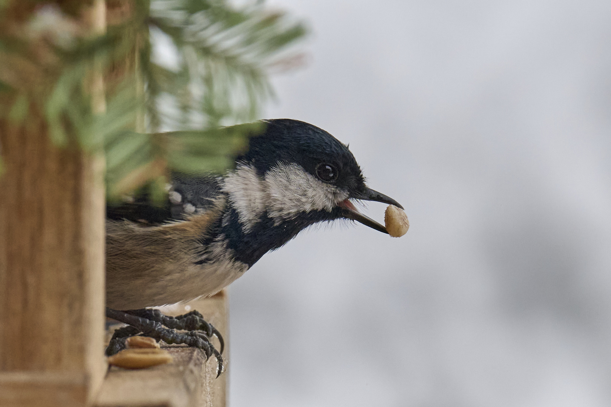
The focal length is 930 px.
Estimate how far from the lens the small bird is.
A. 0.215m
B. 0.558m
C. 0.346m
A
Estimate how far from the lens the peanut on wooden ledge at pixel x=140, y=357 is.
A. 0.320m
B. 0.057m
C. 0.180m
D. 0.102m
C
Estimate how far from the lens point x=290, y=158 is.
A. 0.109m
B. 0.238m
B
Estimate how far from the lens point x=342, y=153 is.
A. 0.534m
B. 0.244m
B
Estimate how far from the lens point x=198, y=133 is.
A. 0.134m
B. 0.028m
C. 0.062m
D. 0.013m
A
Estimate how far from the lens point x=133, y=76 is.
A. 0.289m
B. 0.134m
B
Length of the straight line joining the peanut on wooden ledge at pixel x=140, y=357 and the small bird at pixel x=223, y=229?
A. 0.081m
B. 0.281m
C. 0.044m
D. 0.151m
C
